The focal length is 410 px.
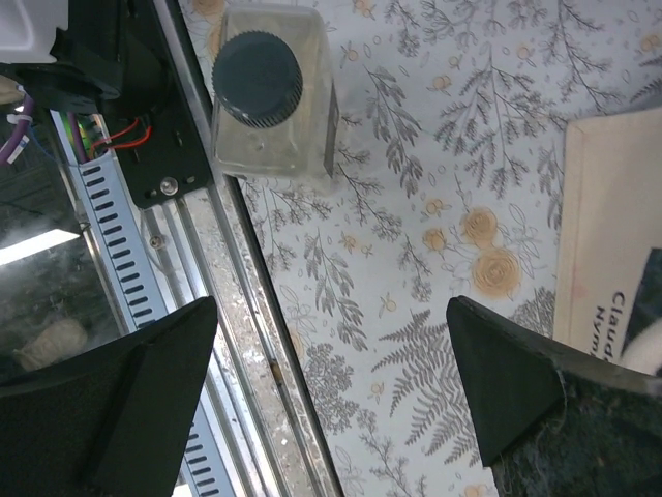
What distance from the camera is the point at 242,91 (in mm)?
158

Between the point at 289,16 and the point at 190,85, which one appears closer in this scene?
the point at 289,16

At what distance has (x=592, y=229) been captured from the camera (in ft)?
1.03

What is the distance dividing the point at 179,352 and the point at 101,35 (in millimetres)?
199

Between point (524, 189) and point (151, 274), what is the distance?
32.4 centimetres

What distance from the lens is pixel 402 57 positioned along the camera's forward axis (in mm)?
325

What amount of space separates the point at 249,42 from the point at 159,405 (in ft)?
0.44

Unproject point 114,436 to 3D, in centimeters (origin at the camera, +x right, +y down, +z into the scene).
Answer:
(-4.5, 3.7, 8.1)

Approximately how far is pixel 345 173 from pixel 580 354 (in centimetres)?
26.4

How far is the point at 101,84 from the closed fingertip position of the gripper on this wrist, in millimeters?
190

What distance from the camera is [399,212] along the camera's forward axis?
1.100 ft

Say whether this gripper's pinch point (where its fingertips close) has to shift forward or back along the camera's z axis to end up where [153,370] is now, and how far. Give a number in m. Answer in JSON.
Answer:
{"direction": "back", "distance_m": 0.050}

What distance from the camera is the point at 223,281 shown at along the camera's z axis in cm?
35.0

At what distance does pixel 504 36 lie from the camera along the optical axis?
31.9cm

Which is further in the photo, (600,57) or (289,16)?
(600,57)

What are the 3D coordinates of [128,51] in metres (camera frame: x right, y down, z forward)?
(-0.143, -0.140, 0.278)

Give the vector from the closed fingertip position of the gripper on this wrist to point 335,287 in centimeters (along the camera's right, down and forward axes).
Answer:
(0.1, 1.0, 19.5)

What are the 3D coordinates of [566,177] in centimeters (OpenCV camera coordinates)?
(18.6, -6.1, 32.2)

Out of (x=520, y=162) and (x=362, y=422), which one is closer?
(x=520, y=162)

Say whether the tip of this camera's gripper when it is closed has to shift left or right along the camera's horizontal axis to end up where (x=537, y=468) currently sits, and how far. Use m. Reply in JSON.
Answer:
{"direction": "right", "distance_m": 0.044}

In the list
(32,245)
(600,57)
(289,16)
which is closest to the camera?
(289,16)

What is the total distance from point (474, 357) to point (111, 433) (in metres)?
0.10

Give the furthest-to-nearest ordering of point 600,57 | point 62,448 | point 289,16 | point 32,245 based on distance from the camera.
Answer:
1. point 32,245
2. point 600,57
3. point 289,16
4. point 62,448

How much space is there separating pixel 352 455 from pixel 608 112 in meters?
0.35

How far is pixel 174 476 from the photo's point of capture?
0.11 metres

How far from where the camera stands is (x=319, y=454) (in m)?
0.36

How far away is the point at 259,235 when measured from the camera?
1.131 feet
